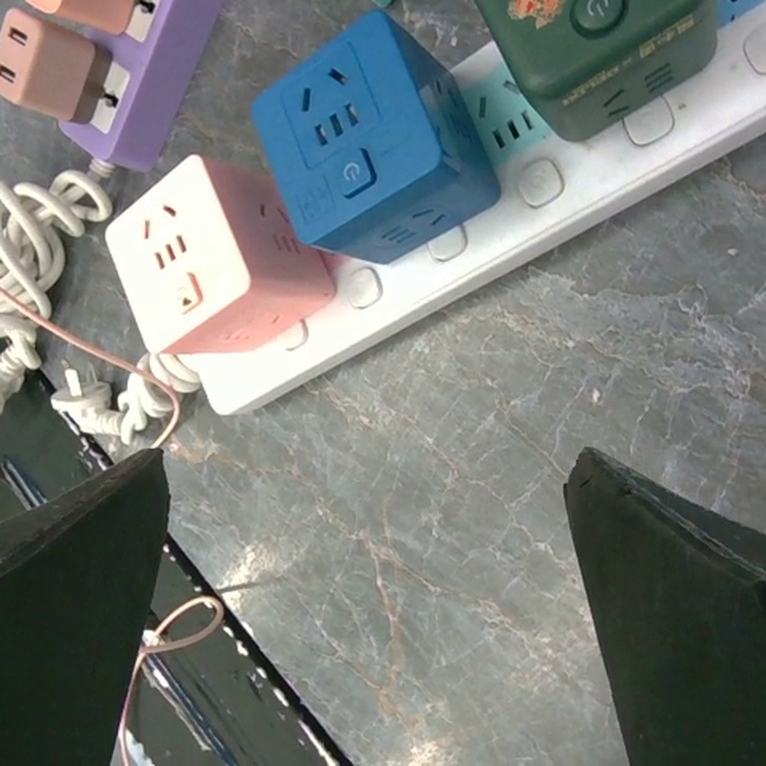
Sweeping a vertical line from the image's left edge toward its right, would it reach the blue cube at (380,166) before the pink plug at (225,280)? no
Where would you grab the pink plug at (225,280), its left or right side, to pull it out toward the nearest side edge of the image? left
